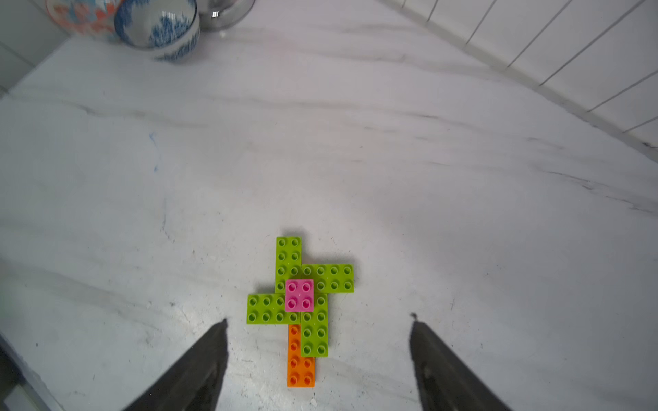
Please tell me the depth of the pink square brick at (298, 287) as seen from the camera. Reply in plain English.
=> Estimated at 26.1 centimeters.
From the wrist camera view, how far is the green brick at (289, 244) from the fingertips? Reply in plain English.
=> Approximately 20.0 centimeters.
How far forward until the jaws are level with the lime-green lego brick at (266, 306)? Reply in plain English.
=> Around 13.2 centimeters to go.
What translation of the gripper, in its own frame, lands the fingertips on the orange bar? Reply in plain English.
=> The move is 2.8 centimeters to the left, 18.7 centimeters down and 10.1 centimeters forward.
Please report the left/right offset of the lime-green lego brick at (266, 306) from the gripper. Reply in plain English.
=> Roughly 6.9 centimeters to the left.
Sideways distance, fingertips to the pink square brick at (298, 287)? Reply in plain English.
=> About 3.0 centimeters to the left.
